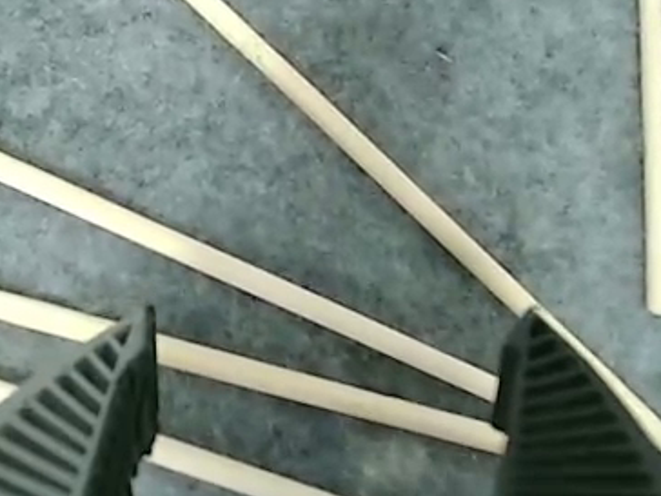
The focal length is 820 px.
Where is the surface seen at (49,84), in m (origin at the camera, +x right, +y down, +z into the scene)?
(-0.056, -0.033, 0.159)

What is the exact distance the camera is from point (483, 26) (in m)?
0.186

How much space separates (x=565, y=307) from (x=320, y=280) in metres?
0.054

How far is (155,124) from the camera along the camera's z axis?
6.50 inches

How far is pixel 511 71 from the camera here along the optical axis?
18.7 cm

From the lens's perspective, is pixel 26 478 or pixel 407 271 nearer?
pixel 26 478

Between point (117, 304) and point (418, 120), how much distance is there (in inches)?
2.98

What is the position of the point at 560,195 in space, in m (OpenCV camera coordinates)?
(0.051, -0.012, 0.189)

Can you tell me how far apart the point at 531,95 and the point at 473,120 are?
0.049 feet

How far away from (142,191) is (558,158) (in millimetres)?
93

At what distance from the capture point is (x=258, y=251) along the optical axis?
0.170 meters

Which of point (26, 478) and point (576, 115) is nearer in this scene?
point (26, 478)

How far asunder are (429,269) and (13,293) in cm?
8.6

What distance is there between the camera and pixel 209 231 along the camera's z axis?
0.551ft

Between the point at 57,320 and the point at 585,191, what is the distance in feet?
0.389

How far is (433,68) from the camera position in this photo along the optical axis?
0.182m

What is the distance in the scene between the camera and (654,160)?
0.623 feet

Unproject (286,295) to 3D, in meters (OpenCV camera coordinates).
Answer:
(-0.009, 0.010, 0.167)

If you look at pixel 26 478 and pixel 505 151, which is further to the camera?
pixel 505 151

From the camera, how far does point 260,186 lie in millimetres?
171

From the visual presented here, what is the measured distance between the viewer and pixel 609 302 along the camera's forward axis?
188 millimetres
